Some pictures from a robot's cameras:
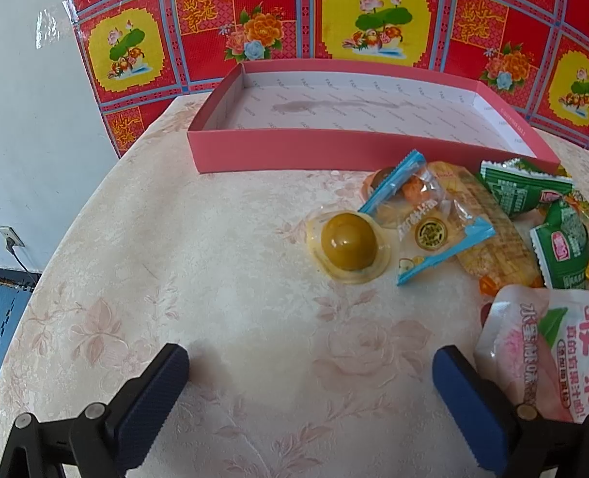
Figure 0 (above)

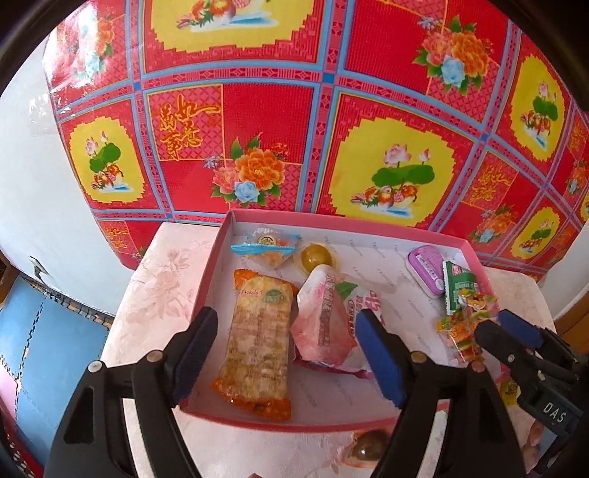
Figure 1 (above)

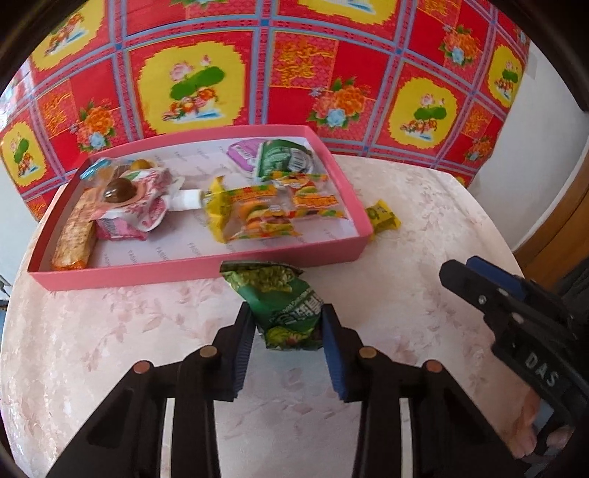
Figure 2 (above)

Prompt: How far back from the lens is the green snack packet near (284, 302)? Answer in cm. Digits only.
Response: 10.8

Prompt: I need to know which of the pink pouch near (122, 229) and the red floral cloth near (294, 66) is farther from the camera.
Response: red floral cloth

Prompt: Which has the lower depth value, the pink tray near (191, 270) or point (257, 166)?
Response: pink tray near (191, 270)

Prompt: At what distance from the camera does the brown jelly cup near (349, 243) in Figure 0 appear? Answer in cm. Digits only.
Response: 13.1

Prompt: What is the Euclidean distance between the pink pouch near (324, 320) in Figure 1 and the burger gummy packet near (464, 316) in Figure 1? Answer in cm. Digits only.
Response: 13.9

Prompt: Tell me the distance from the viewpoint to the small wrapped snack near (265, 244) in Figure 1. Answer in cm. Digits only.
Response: 16.6

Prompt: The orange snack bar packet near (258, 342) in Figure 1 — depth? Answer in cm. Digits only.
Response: 13.4

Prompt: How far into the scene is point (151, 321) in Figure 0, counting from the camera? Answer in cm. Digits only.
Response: 12.2

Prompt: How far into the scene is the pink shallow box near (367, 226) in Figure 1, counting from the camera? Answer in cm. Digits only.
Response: 21.1

